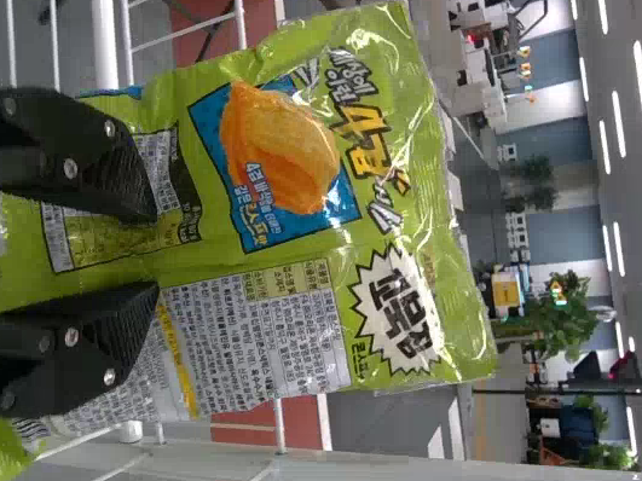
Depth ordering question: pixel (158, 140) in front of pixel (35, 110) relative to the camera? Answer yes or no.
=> no
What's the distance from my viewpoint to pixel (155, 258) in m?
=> 0.153
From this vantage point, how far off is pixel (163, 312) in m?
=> 0.152
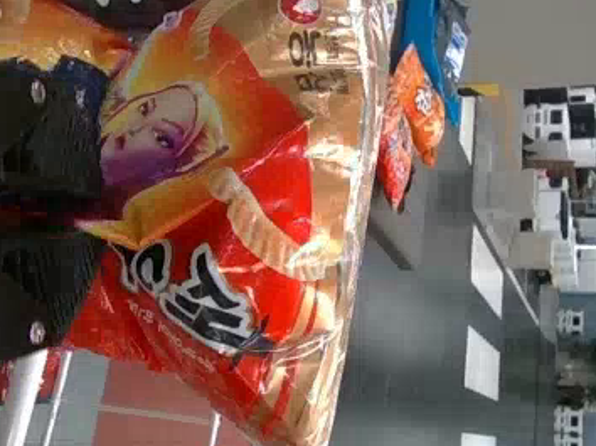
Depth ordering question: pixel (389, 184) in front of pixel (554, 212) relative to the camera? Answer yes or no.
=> yes
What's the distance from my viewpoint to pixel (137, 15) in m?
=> 0.264
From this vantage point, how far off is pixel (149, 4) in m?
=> 0.261
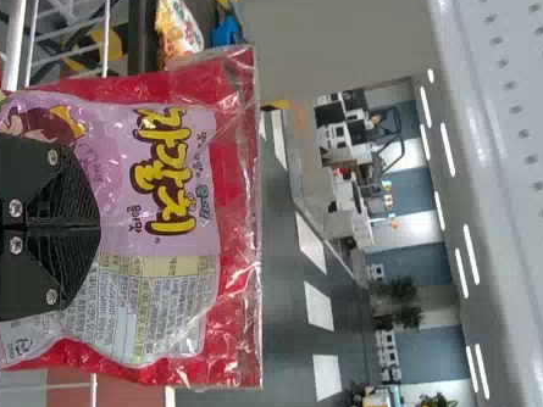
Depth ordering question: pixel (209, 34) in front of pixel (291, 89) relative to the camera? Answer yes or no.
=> yes
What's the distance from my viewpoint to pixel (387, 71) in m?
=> 2.206
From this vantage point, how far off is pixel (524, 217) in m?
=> 0.258
